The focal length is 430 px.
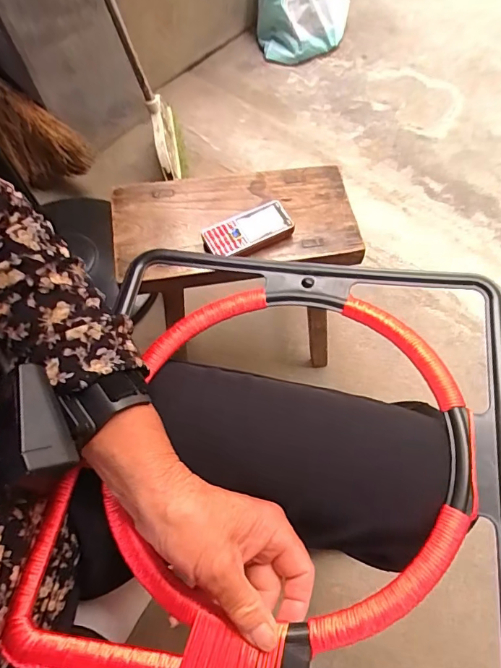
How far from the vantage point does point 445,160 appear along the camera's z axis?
1250 millimetres

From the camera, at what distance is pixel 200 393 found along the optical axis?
1.147 feet

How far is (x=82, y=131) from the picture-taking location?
114.7 centimetres

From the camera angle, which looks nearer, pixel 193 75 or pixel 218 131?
pixel 218 131

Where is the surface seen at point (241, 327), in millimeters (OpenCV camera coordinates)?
(-11, -3, 983)

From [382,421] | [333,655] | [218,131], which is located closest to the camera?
[382,421]

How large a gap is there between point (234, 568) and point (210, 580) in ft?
0.052

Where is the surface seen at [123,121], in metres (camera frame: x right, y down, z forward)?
(-0.306, -0.514, 1.193)

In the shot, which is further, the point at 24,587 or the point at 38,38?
the point at 38,38

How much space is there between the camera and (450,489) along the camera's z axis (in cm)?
28.1

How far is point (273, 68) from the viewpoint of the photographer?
153.6 centimetres

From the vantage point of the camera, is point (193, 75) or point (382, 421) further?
point (193, 75)

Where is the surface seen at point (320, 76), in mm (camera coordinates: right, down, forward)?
(243, -811, 1498)

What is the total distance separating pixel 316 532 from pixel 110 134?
1.161 metres

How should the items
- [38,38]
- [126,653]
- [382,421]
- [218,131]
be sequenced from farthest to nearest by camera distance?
[218,131], [38,38], [382,421], [126,653]

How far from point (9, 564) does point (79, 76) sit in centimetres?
111.2

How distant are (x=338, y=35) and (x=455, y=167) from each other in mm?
649

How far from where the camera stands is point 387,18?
153.6cm

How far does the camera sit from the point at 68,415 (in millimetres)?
270

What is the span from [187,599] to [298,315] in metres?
0.694

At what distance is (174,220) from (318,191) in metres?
0.230

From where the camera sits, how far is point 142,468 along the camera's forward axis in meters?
0.268

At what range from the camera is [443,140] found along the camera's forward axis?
1.255 metres
